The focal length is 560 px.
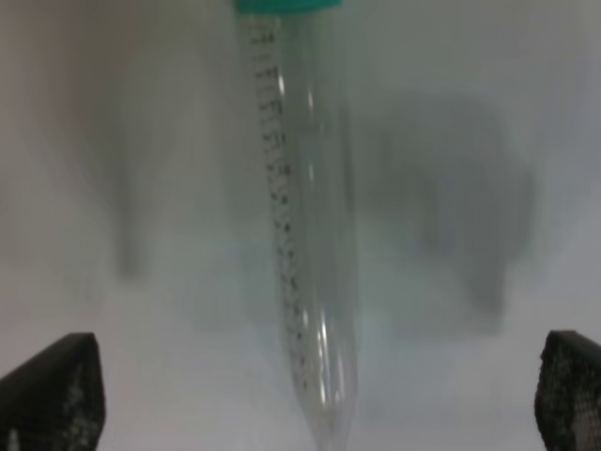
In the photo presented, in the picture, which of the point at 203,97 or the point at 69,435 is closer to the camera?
the point at 69,435

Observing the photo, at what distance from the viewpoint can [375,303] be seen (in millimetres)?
152

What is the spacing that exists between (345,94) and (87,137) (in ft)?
0.21

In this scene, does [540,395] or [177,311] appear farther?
[177,311]

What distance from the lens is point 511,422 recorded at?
6.28 inches

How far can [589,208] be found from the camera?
0.476ft

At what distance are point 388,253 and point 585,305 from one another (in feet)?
0.18

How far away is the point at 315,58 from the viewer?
0.14m

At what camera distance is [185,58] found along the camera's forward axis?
138 millimetres

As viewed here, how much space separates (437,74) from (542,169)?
36 millimetres

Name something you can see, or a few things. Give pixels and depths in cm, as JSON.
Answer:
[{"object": "test tube", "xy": [305, 235], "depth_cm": 14.9}]

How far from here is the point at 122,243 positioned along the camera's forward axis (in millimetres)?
149

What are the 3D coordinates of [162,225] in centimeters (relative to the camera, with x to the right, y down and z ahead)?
(-3.5, -0.1, 14.7)

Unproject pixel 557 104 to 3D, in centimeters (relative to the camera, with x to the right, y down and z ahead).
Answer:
(6.3, -3.0, 13.9)

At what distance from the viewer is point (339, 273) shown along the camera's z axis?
0.494ft

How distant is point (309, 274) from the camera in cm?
15.1

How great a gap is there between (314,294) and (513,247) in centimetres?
5.3
